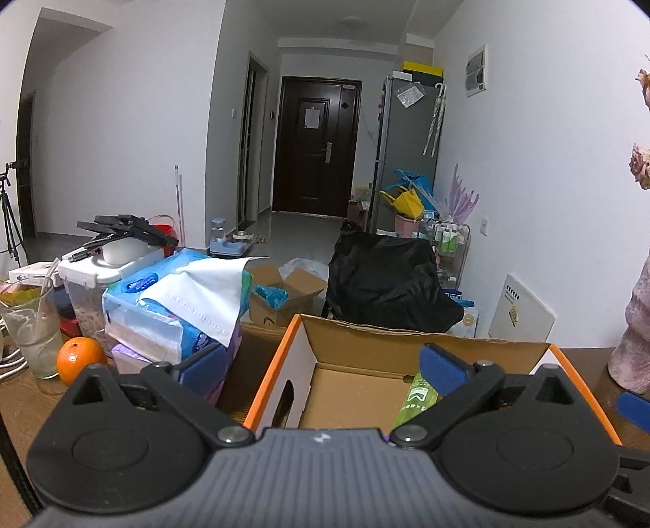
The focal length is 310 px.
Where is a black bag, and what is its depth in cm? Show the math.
Location: (385, 280)
Opposite edges: (328, 272), (443, 289)
Apparent span = √((443 - 328)² + (289 - 272)²) = 116 px
Real span ≈ 51.1 cm
Depth = focal length · real span / apparent span = 310 · 51.1 / 116 = 136.6 cm
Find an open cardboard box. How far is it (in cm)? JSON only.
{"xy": [406, 337], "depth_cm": 32.7}
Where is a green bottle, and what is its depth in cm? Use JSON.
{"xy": [418, 395], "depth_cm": 27.7}
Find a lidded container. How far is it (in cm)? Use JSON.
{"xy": [94, 284], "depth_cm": 24.8}
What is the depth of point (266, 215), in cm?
428.9
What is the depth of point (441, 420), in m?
0.07
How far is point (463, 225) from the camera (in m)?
1.73
